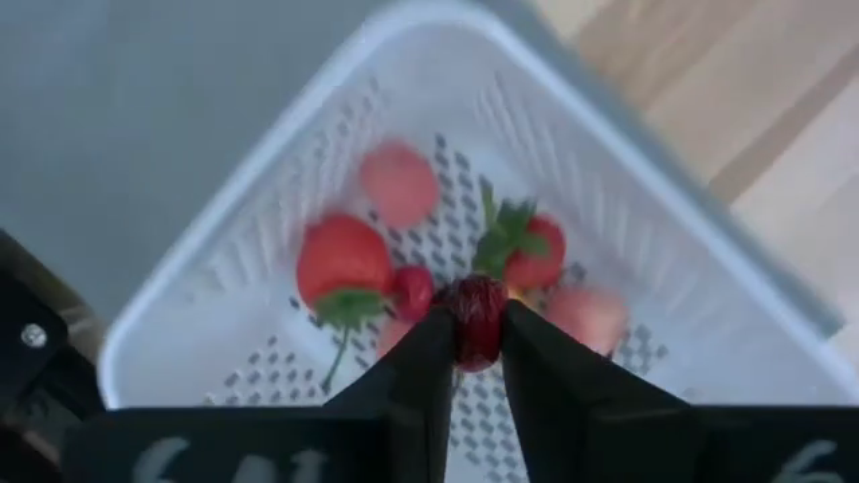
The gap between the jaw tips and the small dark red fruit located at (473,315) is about 0.7 cm.
